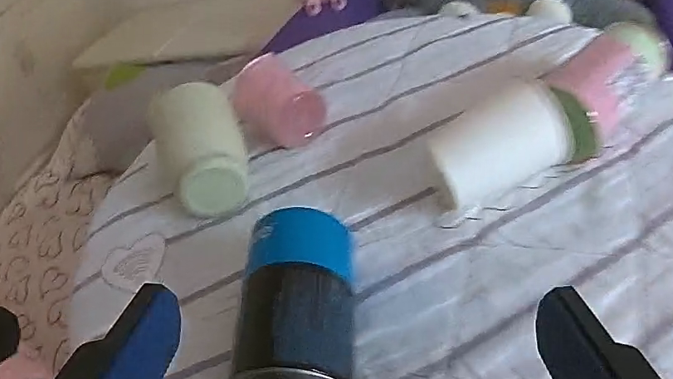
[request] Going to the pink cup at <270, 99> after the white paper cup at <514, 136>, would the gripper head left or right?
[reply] left
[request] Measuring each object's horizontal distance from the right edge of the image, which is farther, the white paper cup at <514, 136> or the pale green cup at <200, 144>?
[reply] the pale green cup
